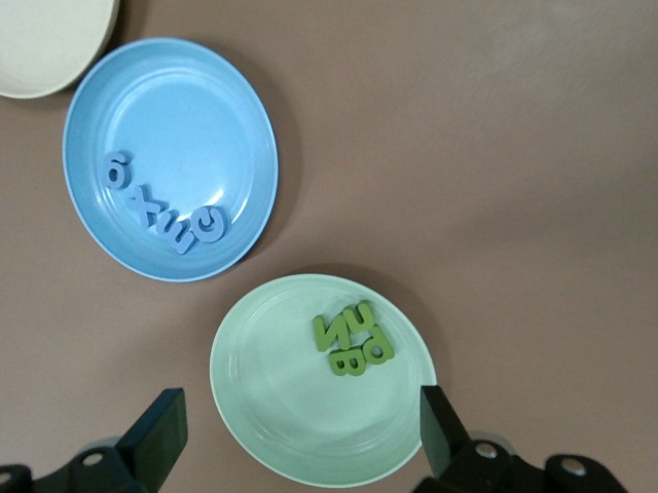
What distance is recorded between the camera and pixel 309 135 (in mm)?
329

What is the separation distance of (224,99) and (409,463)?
0.364m

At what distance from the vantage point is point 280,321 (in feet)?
1.178

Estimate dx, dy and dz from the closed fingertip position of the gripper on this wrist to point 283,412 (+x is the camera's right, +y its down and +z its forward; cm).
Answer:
(-3.5, 9.6, 21.3)

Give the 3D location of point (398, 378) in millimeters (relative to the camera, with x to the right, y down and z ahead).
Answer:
(59, 113, 345)

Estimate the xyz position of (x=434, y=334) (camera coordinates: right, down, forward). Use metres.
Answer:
(0.088, 0.074, 0.339)

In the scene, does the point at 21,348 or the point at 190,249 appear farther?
the point at 21,348

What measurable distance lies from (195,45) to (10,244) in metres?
0.297

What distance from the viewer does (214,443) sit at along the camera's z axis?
0.405 meters

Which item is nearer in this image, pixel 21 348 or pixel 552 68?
pixel 552 68

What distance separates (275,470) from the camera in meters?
0.362

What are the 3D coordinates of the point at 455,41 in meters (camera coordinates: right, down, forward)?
(0.093, -0.154, 0.294)

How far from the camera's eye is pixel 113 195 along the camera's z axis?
36.4cm

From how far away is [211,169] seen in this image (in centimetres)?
34.6

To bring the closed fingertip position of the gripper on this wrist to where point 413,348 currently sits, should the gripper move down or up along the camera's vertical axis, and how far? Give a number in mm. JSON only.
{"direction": "down", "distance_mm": 23}

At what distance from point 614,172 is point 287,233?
0.843 ft

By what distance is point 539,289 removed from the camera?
315mm

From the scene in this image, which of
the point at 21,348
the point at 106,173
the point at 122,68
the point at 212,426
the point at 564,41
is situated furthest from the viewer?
the point at 21,348

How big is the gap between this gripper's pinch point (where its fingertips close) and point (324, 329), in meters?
0.183

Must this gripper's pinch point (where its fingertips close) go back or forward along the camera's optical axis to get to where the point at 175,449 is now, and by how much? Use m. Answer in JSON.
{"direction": "back", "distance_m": 0.027}

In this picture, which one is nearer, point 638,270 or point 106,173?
point 638,270

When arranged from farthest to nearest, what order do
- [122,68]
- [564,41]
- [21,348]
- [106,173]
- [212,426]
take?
[21,348]
[212,426]
[106,173]
[122,68]
[564,41]

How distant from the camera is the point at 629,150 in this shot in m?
0.285

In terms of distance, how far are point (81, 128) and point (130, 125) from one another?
0.040 m

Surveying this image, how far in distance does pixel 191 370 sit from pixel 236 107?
255mm

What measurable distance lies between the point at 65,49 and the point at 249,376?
0.338 meters

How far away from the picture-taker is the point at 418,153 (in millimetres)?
314
